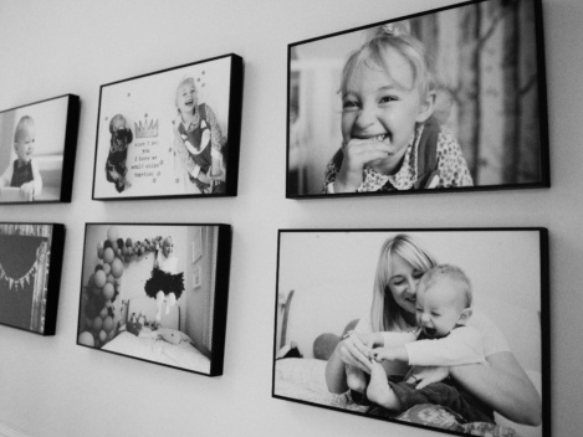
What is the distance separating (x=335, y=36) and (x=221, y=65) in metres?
0.33

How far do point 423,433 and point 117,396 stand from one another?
91 centimetres

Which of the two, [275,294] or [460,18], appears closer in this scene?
[460,18]

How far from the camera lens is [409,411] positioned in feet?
2.98

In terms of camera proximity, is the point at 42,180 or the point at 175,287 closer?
the point at 175,287

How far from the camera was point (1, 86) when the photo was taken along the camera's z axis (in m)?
1.92

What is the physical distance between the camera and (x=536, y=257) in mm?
828

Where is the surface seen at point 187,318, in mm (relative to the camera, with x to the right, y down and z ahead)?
(-276, 263, 1204)

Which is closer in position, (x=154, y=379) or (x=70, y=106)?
(x=154, y=379)

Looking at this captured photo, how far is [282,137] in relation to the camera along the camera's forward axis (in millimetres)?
1163

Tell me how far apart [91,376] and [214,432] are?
1.69 ft

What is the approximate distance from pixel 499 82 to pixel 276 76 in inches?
21.1

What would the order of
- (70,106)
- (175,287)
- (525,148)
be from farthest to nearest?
(70,106) → (175,287) → (525,148)

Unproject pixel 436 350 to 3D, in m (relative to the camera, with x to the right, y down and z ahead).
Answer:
(0.27, 0.25, 0.89)

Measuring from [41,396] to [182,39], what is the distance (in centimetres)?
129

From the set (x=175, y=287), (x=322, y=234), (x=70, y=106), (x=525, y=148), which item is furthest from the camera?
(x=70, y=106)

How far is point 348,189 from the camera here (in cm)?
102

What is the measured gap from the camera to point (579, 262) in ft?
2.71

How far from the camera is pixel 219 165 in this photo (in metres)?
1.20

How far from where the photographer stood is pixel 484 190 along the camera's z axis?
0.88 metres

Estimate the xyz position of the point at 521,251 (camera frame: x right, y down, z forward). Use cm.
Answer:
(40, 6, 84)

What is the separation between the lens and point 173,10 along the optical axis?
4.66ft

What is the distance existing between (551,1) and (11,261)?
1.80 metres
